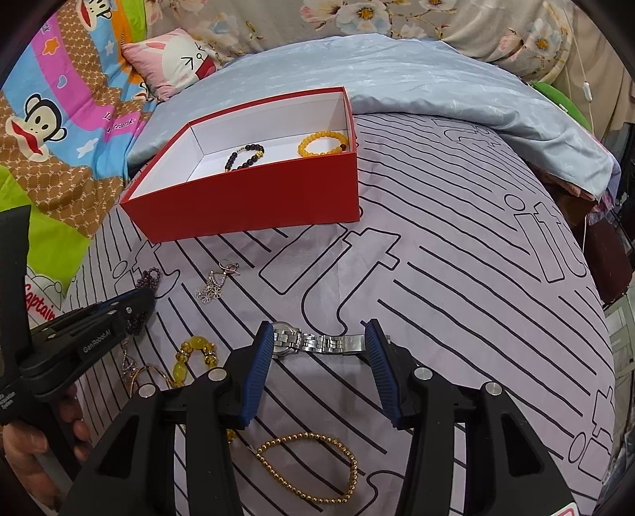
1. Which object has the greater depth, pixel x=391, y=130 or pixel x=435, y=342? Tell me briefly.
Looks like pixel x=391, y=130.
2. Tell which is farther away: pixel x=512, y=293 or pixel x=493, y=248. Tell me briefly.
The more distant is pixel x=493, y=248.
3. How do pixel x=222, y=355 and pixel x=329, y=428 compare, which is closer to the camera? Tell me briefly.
Pixel x=329, y=428 is in front.
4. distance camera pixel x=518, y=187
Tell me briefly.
Close to 19.8 cm.
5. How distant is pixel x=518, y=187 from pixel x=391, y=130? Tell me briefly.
Just about 17.8 cm.
